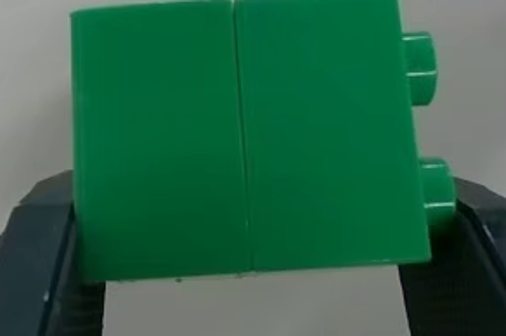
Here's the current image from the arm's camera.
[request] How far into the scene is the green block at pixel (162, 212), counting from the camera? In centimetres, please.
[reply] Roughly 7.7cm from the viewpoint.
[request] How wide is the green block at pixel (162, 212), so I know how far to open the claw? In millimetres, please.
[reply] 19mm or so.
